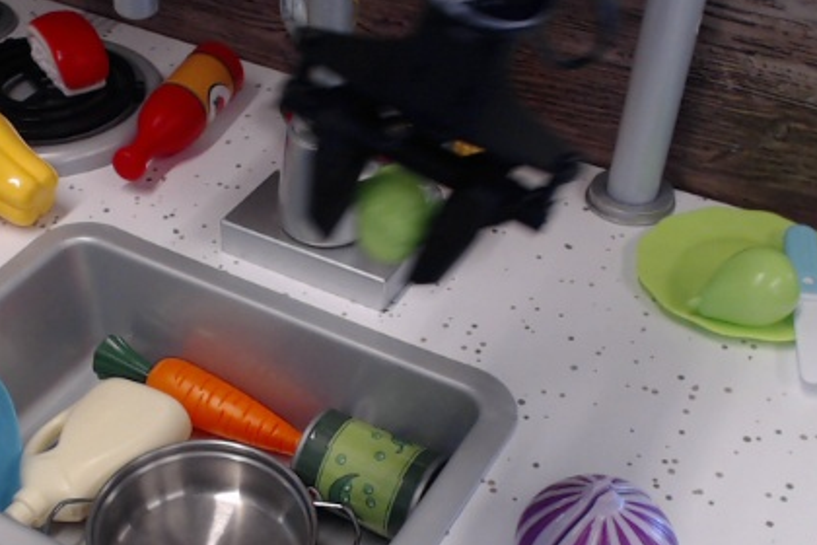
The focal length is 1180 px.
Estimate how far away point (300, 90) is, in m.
0.399
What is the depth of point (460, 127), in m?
0.373
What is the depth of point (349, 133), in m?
0.391
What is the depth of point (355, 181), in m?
0.428
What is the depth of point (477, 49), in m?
0.351
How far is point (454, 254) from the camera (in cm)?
40.8
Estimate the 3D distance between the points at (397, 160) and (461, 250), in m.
0.037
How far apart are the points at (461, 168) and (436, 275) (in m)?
0.040
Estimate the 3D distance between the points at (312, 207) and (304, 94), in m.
0.040
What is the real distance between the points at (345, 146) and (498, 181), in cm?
5.2
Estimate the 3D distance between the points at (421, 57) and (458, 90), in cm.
1.5
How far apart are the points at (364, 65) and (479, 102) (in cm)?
4.6
